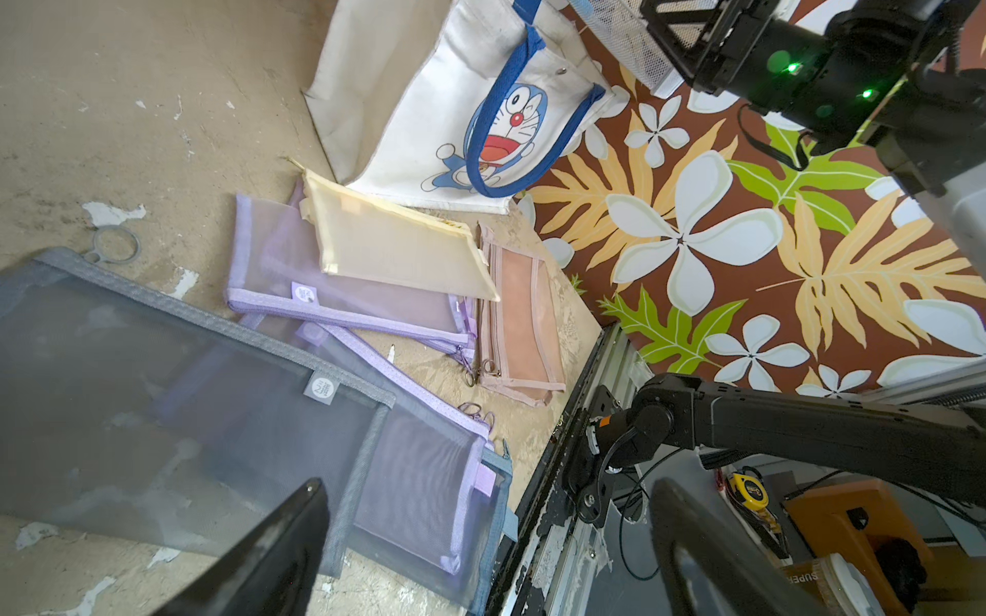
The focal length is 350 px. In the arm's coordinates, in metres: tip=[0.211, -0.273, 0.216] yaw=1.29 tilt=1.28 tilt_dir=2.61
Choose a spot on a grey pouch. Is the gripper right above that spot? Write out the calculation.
Grey pouch: at (159, 383)
Where the gripper would land: (281, 568)
Offset right in the image ≈ -0.102 m
Offset up in the image ≈ 0.081 m
Image right, in the arm's axes = (cos(yaw), sin(yaw)) = (cos(1.29), sin(1.29)) = (0.277, 0.961)
Image up, in the arm's axes = (-sin(yaw), cos(yaw)) = (-0.961, 0.277)
Move = offset right × image right + offset up × image up = -0.102 × (0.277, 0.961) + 0.081 × (-0.961, 0.277) = (-0.106, -0.076) m
Goal = tip + move = (0.211, -0.273) + (-0.106, -0.076) = (0.105, -0.349) m
Distance to move = √((-0.106)² + (-0.076)²) = 0.130 m
Lined up (within 0.02 m)? 0.130 ≥ 0.02, so no
